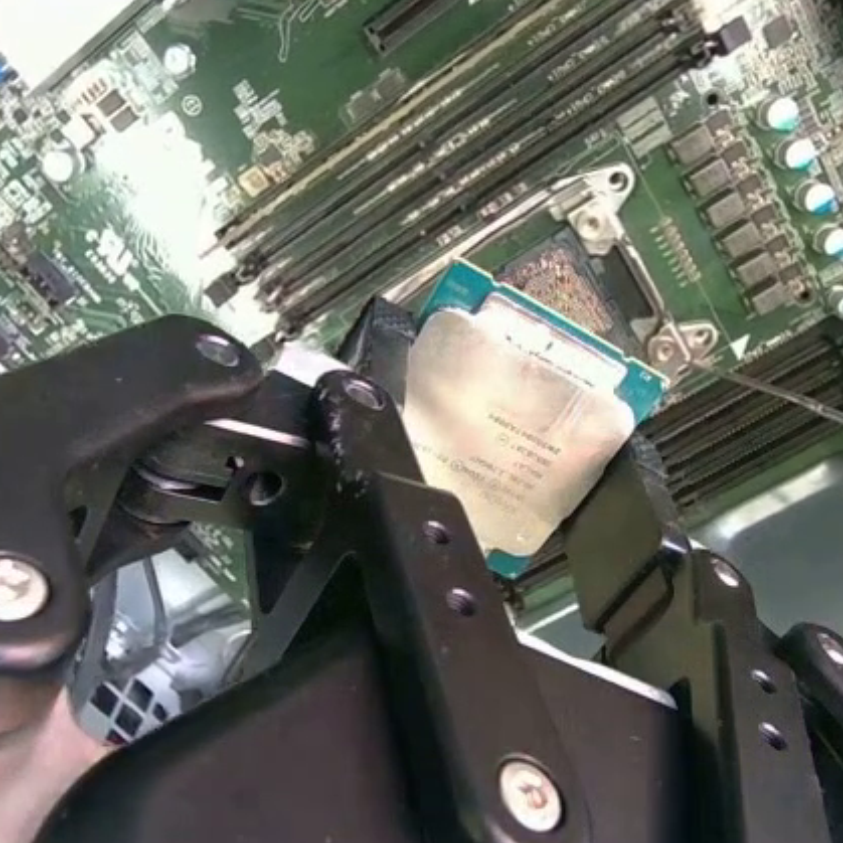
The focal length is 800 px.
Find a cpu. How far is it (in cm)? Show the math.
Position in the image: (526, 429)
Opposite edges: (415, 339), (595, 485)
Size in pixels = sqrt((595 - 415)**2 + (485 - 339)**2) = 232 px
True size ~ 4.4 cm
Distance from the camera = focal length * true size / size in pixels = 800 * 4.4 / 232 = 15.2 cm
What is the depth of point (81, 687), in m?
0.23
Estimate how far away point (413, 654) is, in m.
0.07
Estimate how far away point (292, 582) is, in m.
0.10
